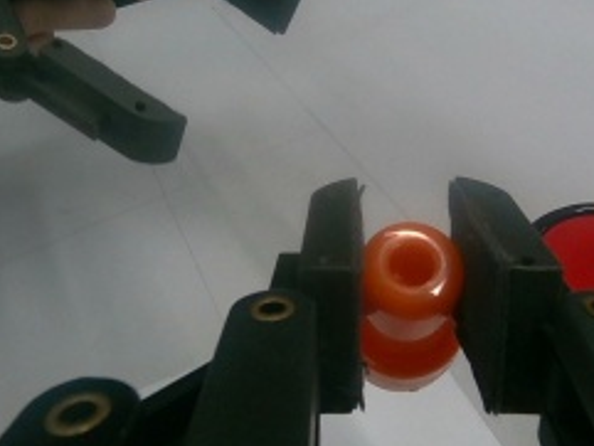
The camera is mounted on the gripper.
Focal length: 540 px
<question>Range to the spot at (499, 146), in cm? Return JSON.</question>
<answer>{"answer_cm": 26.2}</answer>
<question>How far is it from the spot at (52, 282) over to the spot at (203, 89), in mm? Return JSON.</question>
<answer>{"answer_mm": 151}</answer>
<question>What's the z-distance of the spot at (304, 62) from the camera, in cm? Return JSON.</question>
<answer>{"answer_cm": 34.7}</answer>
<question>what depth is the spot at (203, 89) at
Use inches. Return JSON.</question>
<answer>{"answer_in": 13.6}</answer>
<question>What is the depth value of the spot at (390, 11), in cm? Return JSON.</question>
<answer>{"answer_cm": 37.7}</answer>
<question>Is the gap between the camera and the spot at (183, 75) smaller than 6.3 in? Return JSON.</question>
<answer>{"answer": false}</answer>
